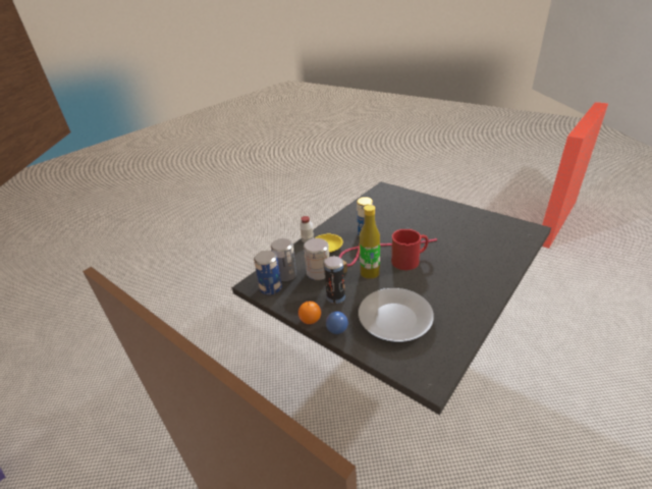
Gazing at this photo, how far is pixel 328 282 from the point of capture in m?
1.09

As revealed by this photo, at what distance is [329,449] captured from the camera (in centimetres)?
51.0

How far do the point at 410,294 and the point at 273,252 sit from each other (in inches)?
15.97

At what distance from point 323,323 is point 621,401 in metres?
1.46

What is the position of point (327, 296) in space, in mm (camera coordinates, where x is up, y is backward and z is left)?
(-149, -1134, -4)

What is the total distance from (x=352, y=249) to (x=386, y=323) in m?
0.35

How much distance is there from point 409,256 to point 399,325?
0.24m

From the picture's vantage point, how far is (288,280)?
122.4 centimetres

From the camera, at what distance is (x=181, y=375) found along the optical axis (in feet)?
2.46

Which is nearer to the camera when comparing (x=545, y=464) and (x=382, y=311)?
(x=382, y=311)

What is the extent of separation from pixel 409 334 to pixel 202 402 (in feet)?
1.70

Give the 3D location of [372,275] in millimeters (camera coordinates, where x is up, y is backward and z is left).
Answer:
(-94, -1207, -140)

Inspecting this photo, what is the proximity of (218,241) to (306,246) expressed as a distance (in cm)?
184.7

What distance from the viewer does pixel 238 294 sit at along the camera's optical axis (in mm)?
1218

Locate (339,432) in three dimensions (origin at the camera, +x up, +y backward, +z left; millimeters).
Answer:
(-777, -1652, -57)

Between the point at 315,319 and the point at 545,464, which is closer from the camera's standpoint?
the point at 315,319

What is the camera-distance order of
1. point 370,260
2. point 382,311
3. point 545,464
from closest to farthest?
point 382,311 < point 370,260 < point 545,464

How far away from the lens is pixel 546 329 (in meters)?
2.02

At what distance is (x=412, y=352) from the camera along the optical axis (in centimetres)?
97.5

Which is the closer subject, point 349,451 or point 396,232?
point 396,232

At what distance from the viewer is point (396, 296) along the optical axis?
1.12m

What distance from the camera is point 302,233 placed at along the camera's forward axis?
1380 mm

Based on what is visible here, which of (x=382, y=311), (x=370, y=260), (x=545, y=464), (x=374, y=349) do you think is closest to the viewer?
(x=374, y=349)
